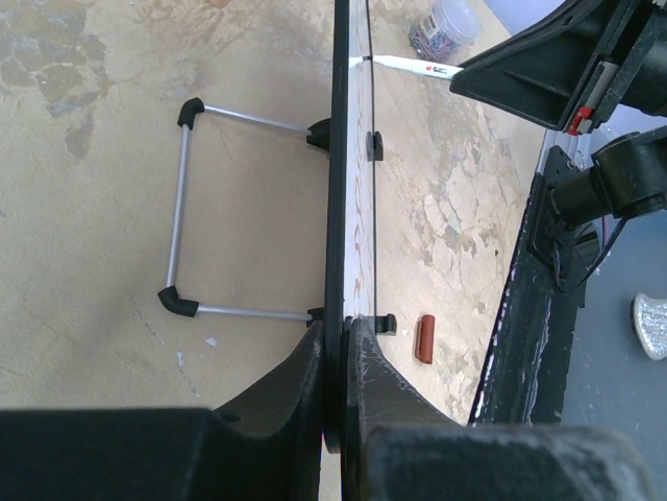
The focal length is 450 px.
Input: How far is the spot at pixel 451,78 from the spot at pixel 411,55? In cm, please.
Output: About 21.7 centimeters.
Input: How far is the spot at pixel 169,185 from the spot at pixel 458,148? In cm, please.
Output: About 32.3 centimeters.
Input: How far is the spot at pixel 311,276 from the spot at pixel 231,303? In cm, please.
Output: About 6.7 centimeters.
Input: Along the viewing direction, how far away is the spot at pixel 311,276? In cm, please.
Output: Its depth is about 35.0 centimeters.
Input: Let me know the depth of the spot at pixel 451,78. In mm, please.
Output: 312 millimeters.
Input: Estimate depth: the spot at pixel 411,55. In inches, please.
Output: That's 19.9 inches.
